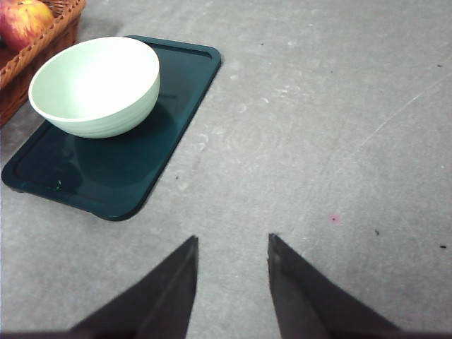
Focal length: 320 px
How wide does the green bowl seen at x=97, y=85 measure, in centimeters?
13.0 centimeters
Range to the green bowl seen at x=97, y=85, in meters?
0.384 meters
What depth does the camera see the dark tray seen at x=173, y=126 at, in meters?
0.362 meters
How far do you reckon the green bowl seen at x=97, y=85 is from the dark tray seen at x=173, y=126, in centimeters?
11.0 centimeters
